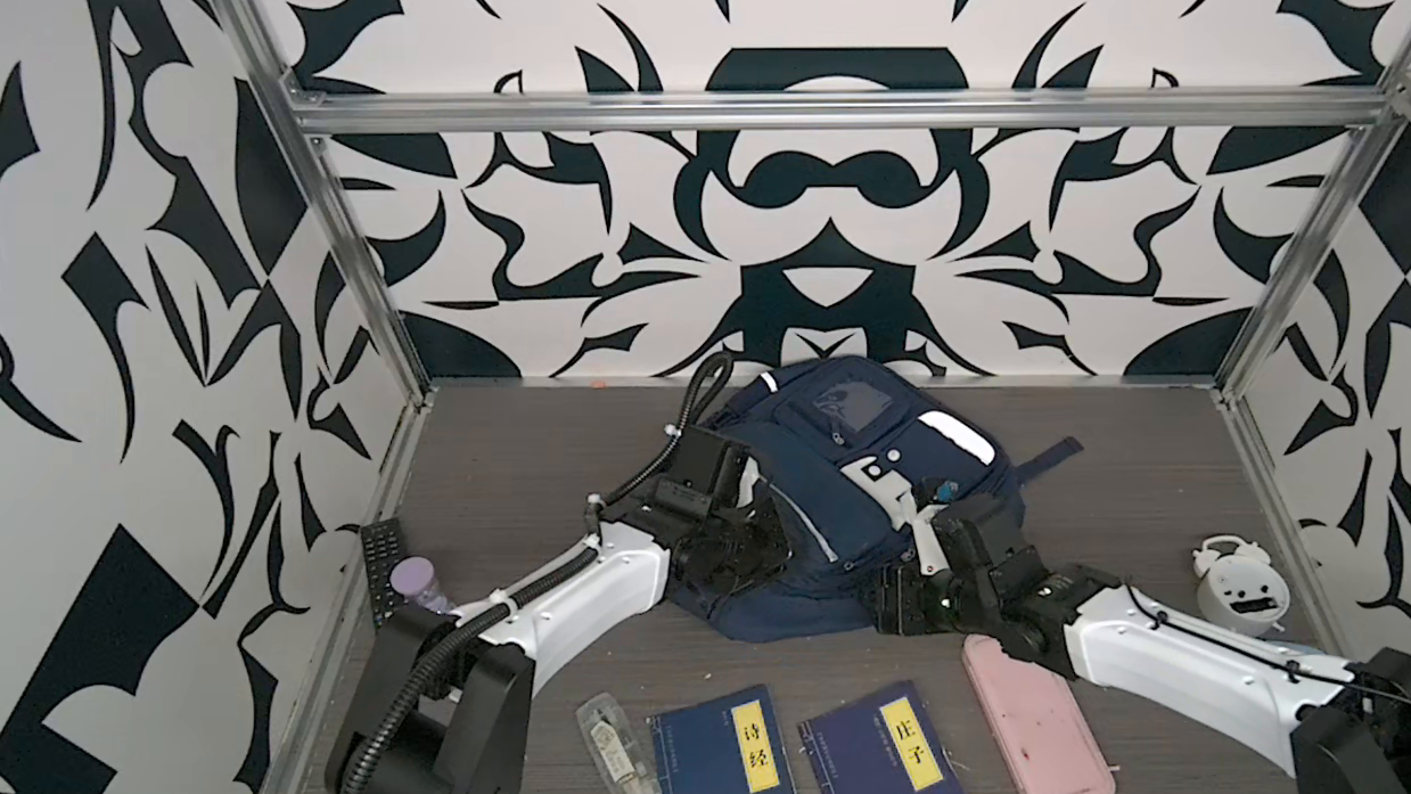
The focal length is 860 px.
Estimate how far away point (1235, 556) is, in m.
1.02
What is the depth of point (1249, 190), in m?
1.06
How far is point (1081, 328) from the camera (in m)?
1.23
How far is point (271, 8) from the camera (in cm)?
88.4
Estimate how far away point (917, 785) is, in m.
0.86
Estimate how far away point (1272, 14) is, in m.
0.90
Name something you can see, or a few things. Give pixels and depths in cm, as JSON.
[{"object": "black remote control", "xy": [383, 540], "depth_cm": 104.0}, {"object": "clear plastic pen box", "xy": [631, 779], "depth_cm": 86.6}]
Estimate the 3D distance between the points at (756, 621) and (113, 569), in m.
0.57
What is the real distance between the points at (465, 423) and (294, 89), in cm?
46.8
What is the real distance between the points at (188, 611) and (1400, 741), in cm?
98.7
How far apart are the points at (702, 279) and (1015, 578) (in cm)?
64.9
